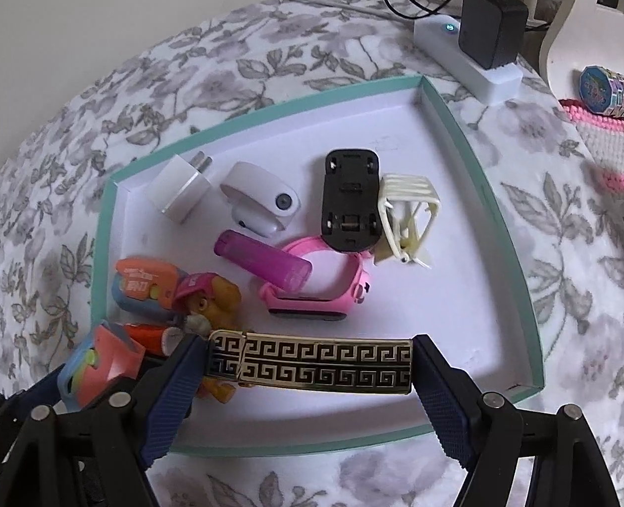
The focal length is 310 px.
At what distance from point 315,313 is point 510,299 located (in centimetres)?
11.8

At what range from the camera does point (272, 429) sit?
0.168 metres

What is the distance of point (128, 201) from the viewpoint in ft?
0.836

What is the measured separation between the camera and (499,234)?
0.158 m

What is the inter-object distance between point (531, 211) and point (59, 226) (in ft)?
1.571

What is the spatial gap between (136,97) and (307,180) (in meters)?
0.298

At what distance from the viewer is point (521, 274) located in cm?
14.1

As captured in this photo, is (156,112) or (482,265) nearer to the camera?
(482,265)

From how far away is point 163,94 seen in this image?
0.999 feet

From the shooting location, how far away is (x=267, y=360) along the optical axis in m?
0.108

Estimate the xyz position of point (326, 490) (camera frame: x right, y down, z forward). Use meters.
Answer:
(0.010, 0.147, 0.148)

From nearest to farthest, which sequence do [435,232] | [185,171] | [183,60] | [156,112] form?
[435,232], [185,171], [156,112], [183,60]

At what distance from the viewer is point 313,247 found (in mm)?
189

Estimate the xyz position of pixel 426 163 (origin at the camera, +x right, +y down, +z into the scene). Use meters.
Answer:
(0.083, -0.065, 0.204)

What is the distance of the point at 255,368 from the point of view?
107mm

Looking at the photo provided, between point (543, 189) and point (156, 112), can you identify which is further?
point (156, 112)

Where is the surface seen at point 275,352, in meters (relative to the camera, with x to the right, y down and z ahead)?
(-0.013, 0.037, 0.109)

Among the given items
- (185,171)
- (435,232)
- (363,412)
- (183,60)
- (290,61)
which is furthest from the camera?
(183,60)

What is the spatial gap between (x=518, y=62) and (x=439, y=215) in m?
0.227

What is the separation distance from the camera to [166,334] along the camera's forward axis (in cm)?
17.5

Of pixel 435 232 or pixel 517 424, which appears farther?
pixel 435 232

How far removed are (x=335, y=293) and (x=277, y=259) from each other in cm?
4.4

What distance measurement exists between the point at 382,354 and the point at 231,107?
260mm
